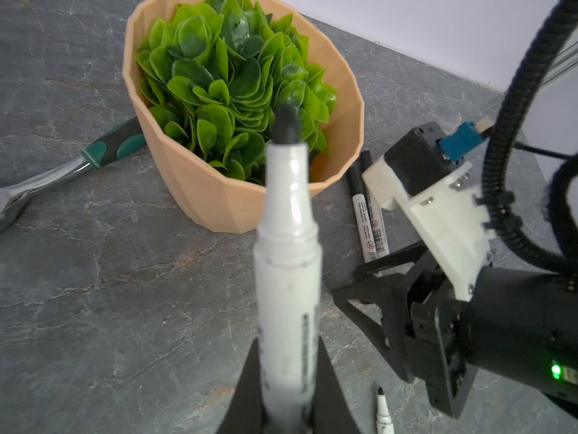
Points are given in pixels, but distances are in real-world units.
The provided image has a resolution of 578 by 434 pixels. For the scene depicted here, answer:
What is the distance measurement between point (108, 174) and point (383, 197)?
0.219 m

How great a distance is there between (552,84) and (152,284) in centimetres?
86.7

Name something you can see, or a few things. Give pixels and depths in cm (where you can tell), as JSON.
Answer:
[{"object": "plant pot", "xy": [216, 199], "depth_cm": 12.9}, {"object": "uncapped pen", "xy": [287, 232]}]

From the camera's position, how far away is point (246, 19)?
0.139 m

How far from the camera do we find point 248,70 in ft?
0.439

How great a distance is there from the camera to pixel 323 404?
2.56 inches

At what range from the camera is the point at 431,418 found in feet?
0.805

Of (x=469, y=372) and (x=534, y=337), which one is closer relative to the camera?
(x=534, y=337)

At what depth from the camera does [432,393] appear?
14.1 cm

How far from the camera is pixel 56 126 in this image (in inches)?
7.78

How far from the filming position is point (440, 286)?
145 mm

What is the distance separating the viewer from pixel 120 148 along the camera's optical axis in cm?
19.8

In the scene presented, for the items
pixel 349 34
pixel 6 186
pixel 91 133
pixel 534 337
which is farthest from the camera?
pixel 349 34

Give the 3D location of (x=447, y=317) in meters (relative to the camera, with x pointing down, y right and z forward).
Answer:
(0.050, 0.085, 0.134)

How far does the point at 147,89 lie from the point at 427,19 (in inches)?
20.17

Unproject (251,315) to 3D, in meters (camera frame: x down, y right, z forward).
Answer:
(0.079, -0.033, 0.211)

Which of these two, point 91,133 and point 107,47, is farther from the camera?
point 107,47

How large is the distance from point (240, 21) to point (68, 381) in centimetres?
23.4
